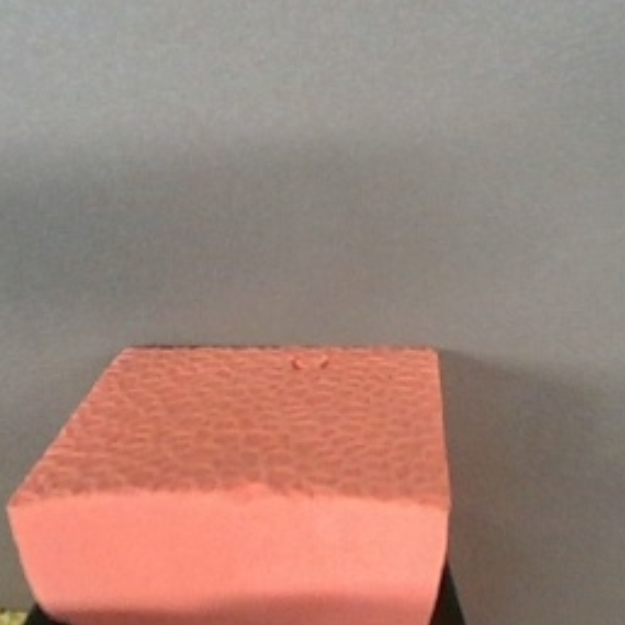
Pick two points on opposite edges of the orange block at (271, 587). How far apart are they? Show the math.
Actual size ≈ 5.2 cm
Opposite edges: (32, 587), (436, 587)
Apparent size = 436 - 32 = 404 px
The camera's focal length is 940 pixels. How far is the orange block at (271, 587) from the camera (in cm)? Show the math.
Depth = focal length · actual size / apparent size = 940 · 5.2 / 404 = 12.1 cm
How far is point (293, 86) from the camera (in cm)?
16.6
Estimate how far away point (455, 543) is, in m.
0.185
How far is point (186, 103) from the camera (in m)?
0.170
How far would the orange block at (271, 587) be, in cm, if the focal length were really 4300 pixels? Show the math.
Depth = focal length · actual size / apparent size = 4300 · 5.2 / 404 = 55.3 cm
